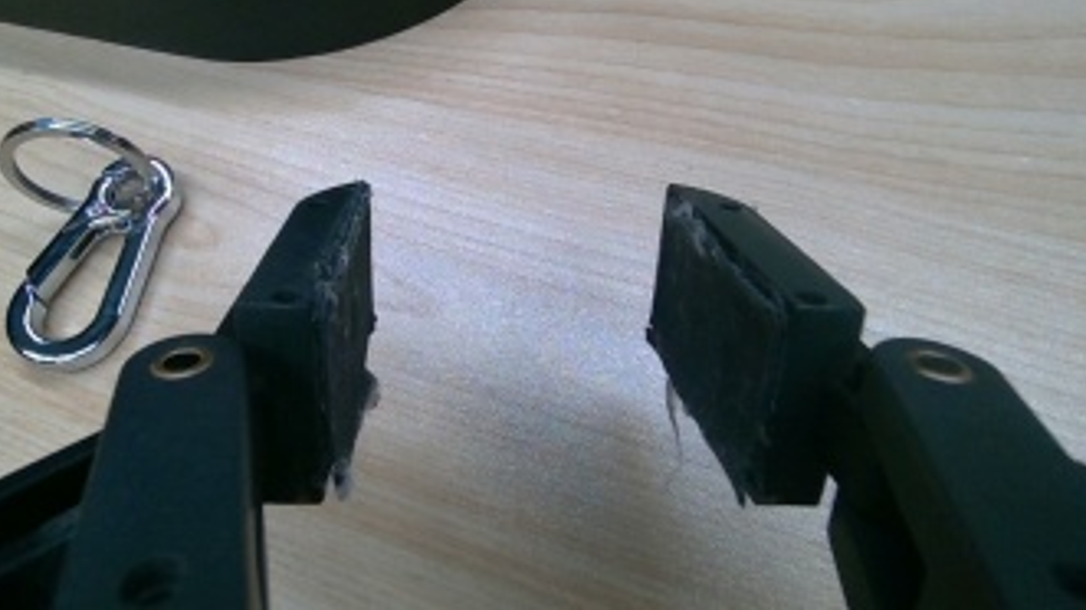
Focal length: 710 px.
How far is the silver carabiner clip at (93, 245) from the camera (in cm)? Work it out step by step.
Actual span ≈ 5.0 cm
Edge pixels: (87, 123), (100, 359)
Apparent span = √((100 − 87)² + (359 − 123)²) = 236 px
Distance = focal length × actual span / apparent span = 710 × 5.0 / 236 = 15.0 cm
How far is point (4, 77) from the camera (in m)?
0.188
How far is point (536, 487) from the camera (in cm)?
12.0
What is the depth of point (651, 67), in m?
0.169
